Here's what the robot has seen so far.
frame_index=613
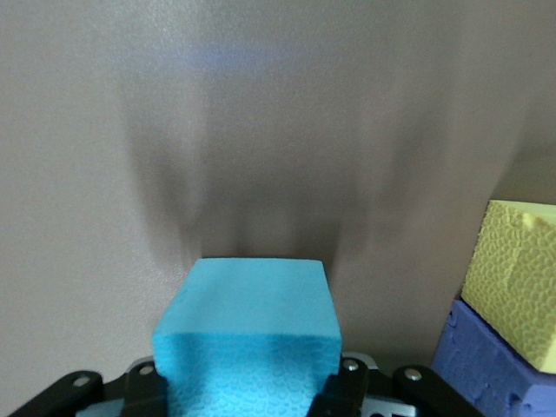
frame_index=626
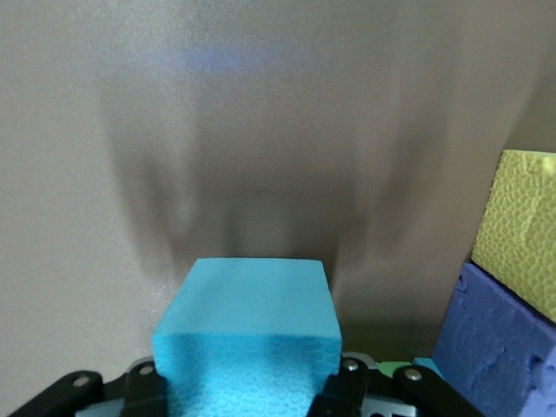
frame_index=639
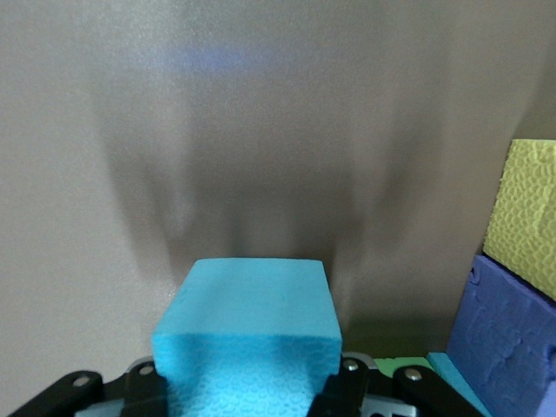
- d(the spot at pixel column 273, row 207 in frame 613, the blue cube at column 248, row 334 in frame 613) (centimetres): 7.5
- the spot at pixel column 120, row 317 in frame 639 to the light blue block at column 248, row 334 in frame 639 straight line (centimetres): 9.6
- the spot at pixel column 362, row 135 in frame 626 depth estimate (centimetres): 14.9
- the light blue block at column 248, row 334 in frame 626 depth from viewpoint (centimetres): 10.0
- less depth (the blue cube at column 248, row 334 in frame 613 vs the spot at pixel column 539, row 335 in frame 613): blue cube at column 248, row 334 in frame 613
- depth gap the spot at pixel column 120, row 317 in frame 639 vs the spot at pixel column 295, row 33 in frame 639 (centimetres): 3.1
